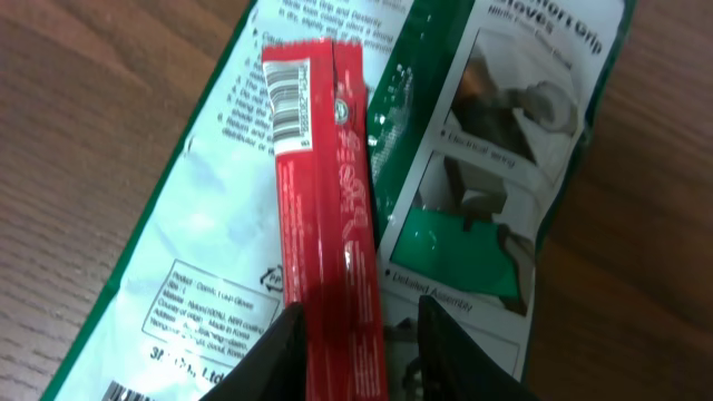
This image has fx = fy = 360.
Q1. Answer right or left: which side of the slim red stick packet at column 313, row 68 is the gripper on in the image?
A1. right

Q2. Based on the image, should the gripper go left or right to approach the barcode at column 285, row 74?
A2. left

